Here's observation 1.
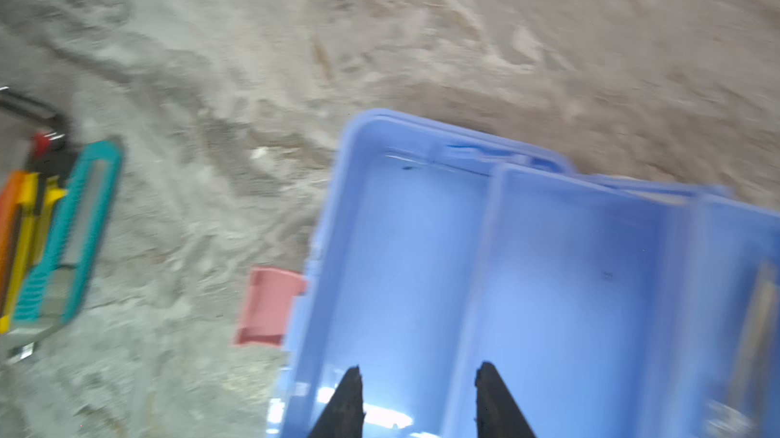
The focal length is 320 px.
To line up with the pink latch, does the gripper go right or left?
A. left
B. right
A
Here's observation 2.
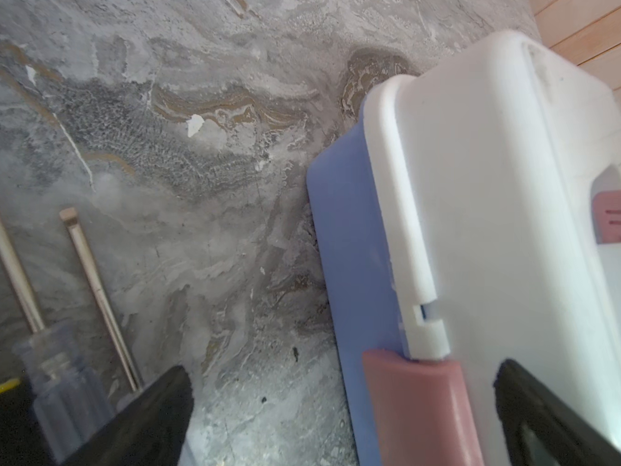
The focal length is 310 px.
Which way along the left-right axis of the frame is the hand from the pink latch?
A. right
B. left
B
